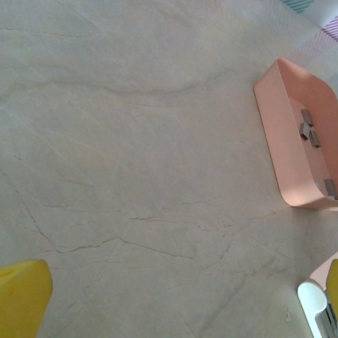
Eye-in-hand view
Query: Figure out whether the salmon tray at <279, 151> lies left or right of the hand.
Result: Right
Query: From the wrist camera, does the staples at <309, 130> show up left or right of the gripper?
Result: Right
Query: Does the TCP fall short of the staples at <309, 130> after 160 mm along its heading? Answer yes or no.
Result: Yes
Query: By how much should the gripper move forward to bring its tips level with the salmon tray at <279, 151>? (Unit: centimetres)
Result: ~21.1 cm
